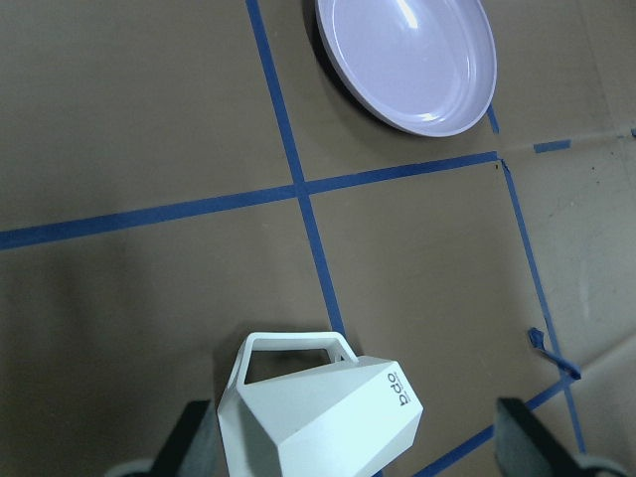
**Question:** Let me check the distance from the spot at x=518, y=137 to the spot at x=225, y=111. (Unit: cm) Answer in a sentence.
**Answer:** My estimate is 32.1 cm.

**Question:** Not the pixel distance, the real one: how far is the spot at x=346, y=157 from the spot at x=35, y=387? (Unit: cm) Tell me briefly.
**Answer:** 25.6 cm

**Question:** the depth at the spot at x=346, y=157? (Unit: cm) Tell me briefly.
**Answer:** About 36.8 cm from the camera.

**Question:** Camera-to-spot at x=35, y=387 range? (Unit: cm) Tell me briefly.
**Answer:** 24.2 cm.

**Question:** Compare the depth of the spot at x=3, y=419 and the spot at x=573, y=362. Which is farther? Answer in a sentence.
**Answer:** The more distant is the spot at x=573, y=362.

